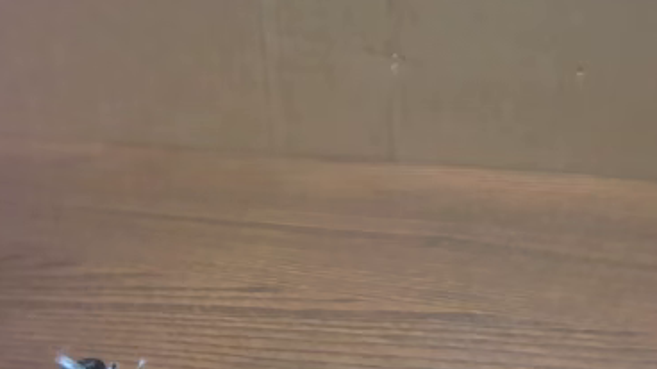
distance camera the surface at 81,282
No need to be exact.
Estimated at 19 in.
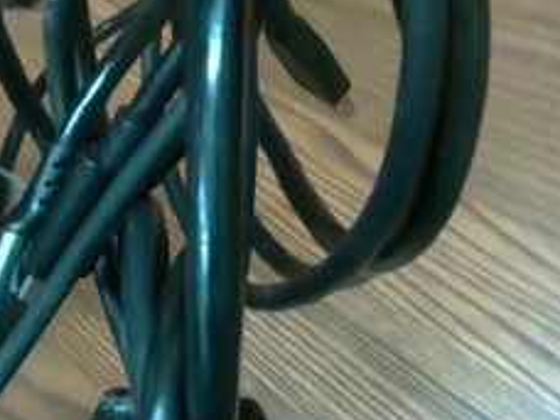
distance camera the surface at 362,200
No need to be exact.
Estimated at 14 in.
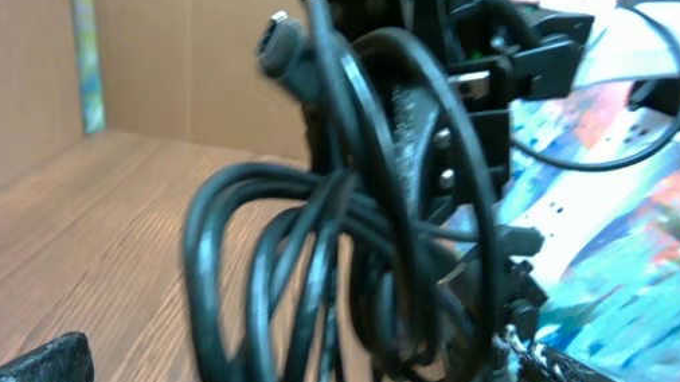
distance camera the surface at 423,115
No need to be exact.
Estimated at 7 in.
